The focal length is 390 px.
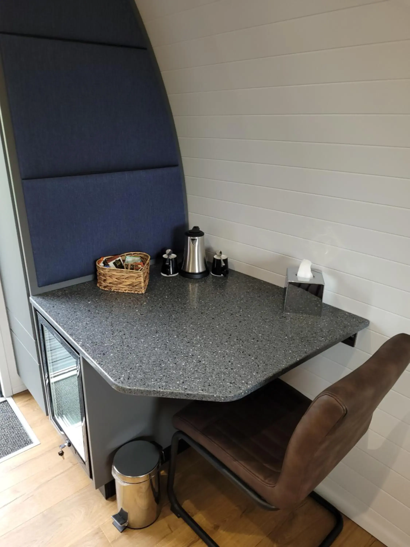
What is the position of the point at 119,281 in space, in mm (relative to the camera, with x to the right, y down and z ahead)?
(-350, 35, 1599)

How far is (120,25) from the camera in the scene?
5.04 ft

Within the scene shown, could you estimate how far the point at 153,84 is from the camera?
1.69 metres

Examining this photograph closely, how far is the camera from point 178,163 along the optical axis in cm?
190

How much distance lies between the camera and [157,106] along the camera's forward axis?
1.73 metres

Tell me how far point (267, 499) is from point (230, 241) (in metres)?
1.07

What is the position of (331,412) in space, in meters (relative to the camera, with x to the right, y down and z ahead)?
(0.28, 0.31, 0.88)

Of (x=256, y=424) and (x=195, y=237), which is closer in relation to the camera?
(x=256, y=424)

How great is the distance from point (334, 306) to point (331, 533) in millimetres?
868

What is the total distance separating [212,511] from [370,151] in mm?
1473

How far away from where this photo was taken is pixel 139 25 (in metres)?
1.58

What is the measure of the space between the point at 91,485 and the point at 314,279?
1275 mm

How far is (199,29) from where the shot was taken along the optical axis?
1366 millimetres

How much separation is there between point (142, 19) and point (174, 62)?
0.20 meters

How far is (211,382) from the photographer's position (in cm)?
111

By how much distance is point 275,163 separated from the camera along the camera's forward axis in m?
1.52

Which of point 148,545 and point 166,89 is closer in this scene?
point 148,545

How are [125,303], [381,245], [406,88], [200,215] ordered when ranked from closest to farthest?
1. [406,88]
2. [381,245]
3. [125,303]
4. [200,215]

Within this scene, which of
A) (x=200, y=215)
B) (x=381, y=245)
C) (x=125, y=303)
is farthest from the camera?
(x=200, y=215)

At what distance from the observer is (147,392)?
1.07 m

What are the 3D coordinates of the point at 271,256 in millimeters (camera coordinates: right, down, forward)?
(285, -71, 1679)

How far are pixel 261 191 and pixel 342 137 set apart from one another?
419 mm

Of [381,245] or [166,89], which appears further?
[166,89]
